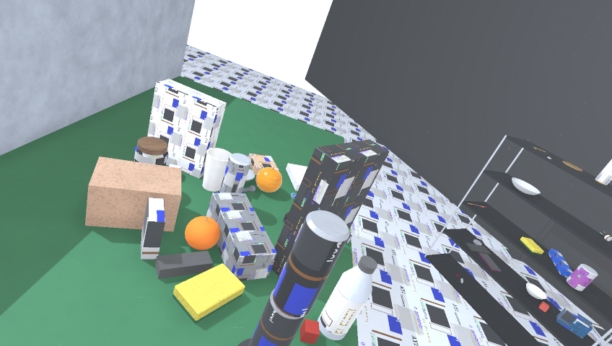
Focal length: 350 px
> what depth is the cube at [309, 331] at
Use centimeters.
59.4 centimetres.
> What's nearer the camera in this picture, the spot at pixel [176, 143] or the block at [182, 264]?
The block at [182, 264].
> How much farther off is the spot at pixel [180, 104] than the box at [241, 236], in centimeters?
17.1 centimetres.
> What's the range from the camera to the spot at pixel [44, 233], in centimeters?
60.9 centimetres.
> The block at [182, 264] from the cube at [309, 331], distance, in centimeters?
25.7 centimetres.
